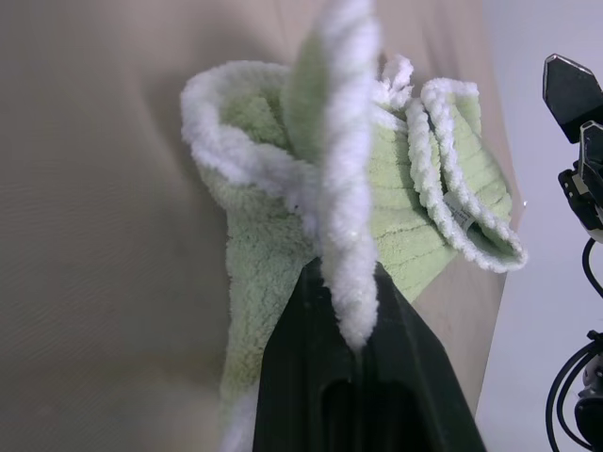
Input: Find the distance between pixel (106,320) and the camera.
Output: 0.077 m
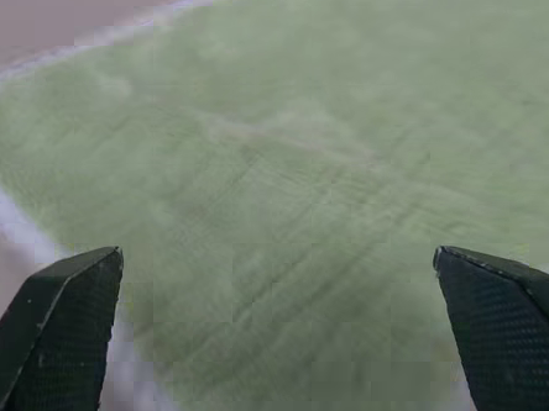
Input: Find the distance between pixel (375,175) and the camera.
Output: 0.173 m
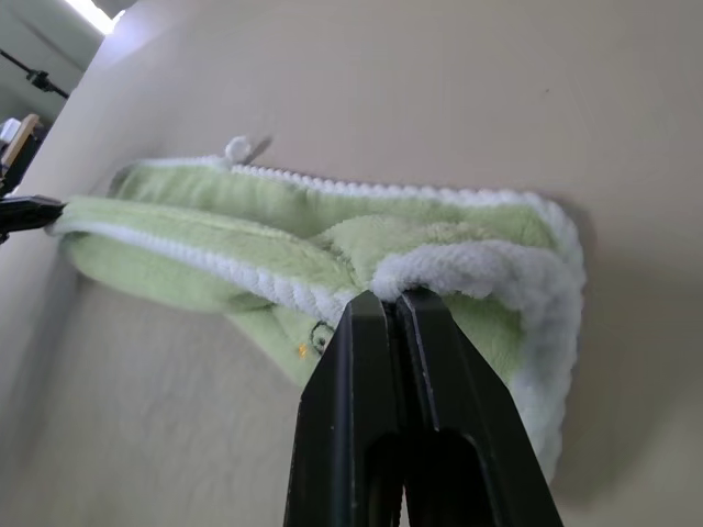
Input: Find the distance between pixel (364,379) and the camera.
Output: 0.063 m
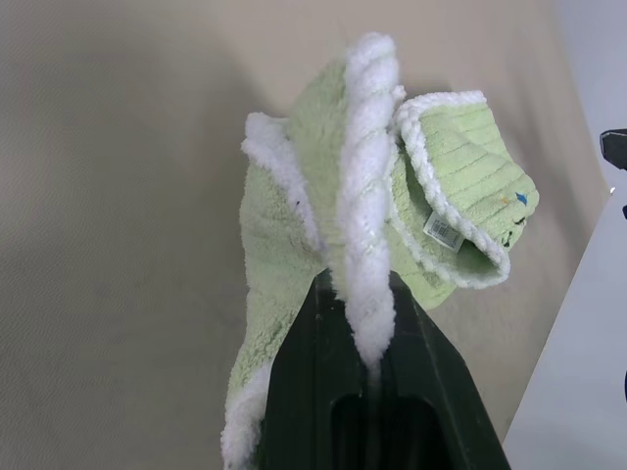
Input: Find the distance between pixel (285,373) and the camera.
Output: 0.061 m
